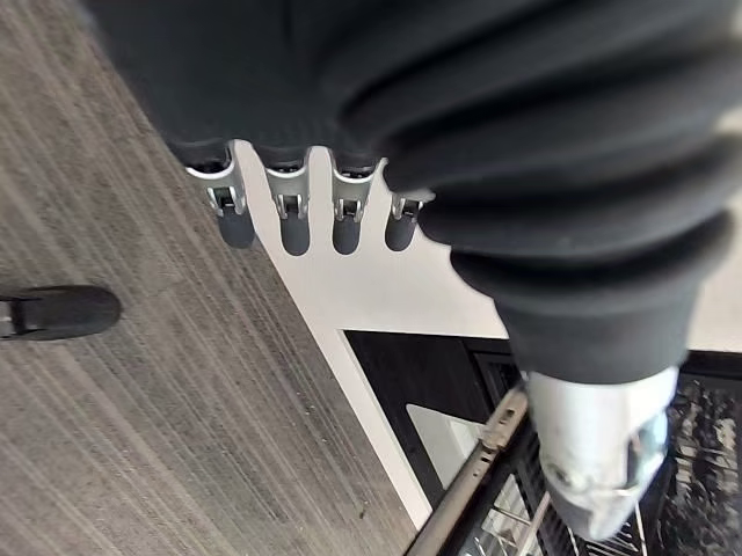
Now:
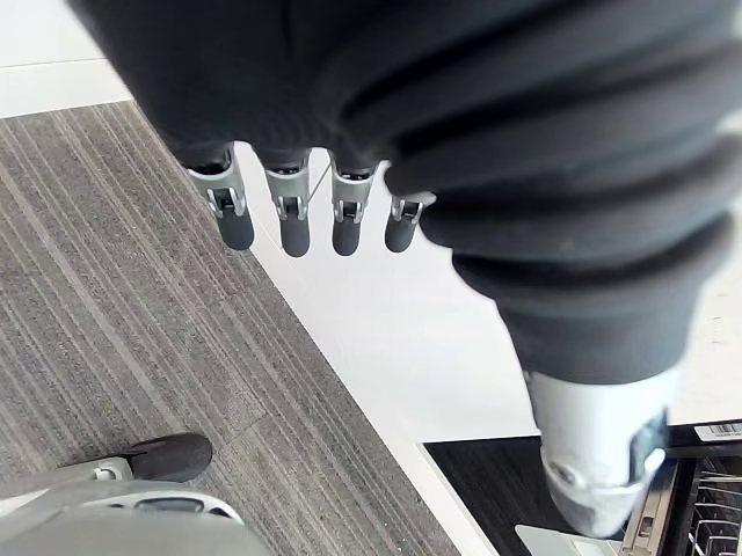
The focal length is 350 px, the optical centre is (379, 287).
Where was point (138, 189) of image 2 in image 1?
out of view
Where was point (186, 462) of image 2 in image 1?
[89, 316]
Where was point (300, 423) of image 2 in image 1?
[223, 295]
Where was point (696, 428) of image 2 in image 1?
hidden
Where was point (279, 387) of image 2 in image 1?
[201, 254]
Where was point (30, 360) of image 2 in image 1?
out of view
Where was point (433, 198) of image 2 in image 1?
on the gripper
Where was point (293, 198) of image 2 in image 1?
on the gripper
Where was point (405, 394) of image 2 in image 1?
[335, 283]
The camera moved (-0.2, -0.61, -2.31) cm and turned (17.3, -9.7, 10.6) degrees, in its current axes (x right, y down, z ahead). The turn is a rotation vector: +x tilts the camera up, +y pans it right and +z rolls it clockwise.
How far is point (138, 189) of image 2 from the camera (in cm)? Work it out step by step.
Same point in image 1: out of view, so can't triangulate
Depth ≈ 66.1 cm
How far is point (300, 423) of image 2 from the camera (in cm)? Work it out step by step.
Same point in image 1: (223, 295)
Lens distortion: small
Corrected for the turn = (223, 295) rotated by (-17.3, 9.7, -10.6) degrees = (296, 425)
Parallax in x = 296 − 300 = -4 px, too small to triangulate
Depth ≈ 63.3 cm
